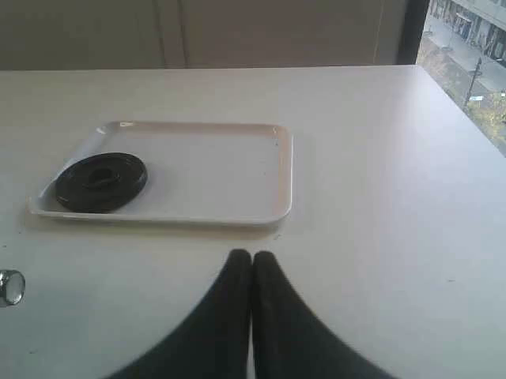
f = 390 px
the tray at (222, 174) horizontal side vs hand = left
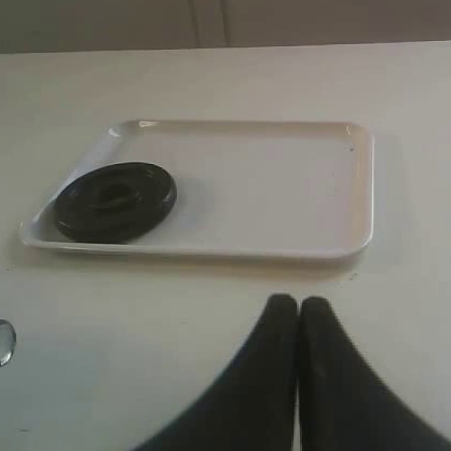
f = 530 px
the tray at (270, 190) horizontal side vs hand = left
